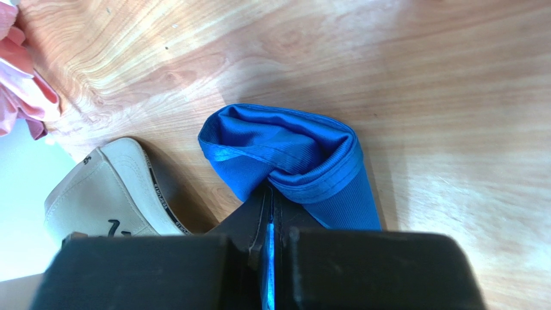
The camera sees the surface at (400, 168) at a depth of 105 millimetres.
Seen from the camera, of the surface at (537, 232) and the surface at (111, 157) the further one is the surface at (111, 157).
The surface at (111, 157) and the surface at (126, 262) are 312 millimetres apart.
